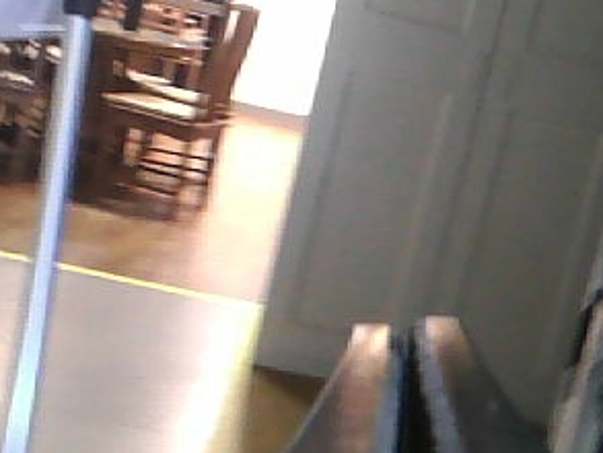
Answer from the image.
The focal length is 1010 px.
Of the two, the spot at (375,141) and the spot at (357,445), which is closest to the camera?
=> the spot at (357,445)
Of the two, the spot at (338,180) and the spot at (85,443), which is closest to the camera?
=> the spot at (85,443)
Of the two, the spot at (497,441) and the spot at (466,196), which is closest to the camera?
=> the spot at (497,441)
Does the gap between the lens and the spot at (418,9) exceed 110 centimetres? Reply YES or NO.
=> YES
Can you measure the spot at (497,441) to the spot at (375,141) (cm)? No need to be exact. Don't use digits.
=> two hundred seventy centimetres
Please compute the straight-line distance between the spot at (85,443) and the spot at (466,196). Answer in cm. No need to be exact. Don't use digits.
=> one hundred fourteen centimetres
